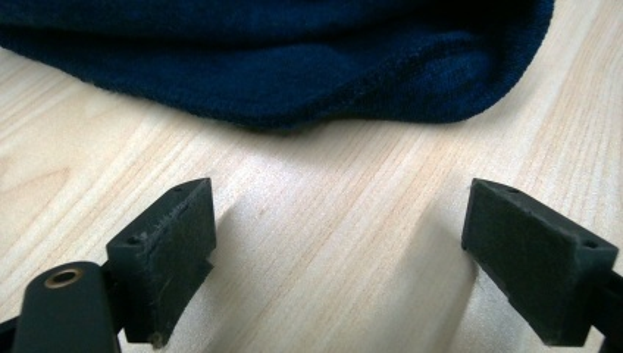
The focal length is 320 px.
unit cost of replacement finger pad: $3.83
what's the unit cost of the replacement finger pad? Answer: $3.83 each
What's the camera's distance to the spot at column 294, row 59? Answer: Approx. 12.3cm
What's the depth of the spot at column 494, row 271 in this frame? Answer: Approx. 8.0cm
what depth is the spot at column 368, row 111 at Answer: Approx. 11.8cm
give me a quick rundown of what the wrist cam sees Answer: A piece of soft cloth lies on a surface with a wood-grain pattern, partly cut off by the top of the frame. Two black gripper fingers come in from the lower left and lower right, with nothing held between them.
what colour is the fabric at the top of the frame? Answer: The fabric is dark navy blue.
how far is the spot at column 294, row 59 from the spot at column 368, row 111 in real life Answer: Approx. 3.5cm
